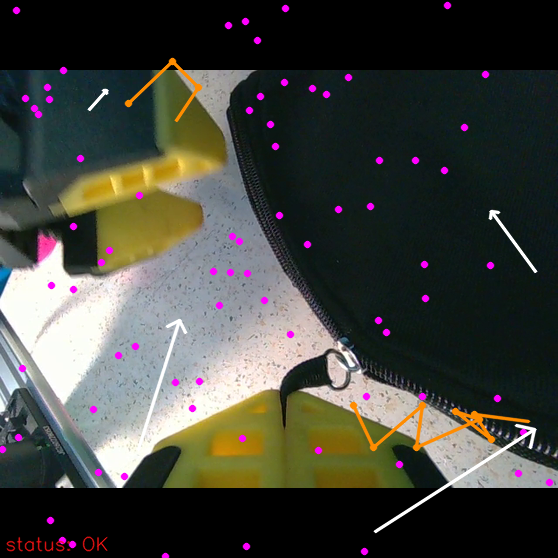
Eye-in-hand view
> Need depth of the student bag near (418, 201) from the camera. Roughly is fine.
19 cm, roughly.
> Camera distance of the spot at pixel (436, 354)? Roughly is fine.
Estimated at 16 cm.
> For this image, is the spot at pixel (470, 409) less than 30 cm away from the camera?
Yes.
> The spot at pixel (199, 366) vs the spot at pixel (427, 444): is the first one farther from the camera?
Yes.
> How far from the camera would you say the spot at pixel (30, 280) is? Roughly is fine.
The depth is 45 cm.
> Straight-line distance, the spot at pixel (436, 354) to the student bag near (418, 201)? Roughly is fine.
Approximately 9 cm.
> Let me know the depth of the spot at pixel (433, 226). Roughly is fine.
Close to 18 cm.
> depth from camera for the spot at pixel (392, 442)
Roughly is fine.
Close to 6 cm.
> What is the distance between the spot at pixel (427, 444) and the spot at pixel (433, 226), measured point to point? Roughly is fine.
About 12 cm.
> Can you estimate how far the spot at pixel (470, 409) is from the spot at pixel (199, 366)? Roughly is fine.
I'd say 20 cm.
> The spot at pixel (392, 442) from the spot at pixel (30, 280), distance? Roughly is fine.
Around 53 cm, point to point.
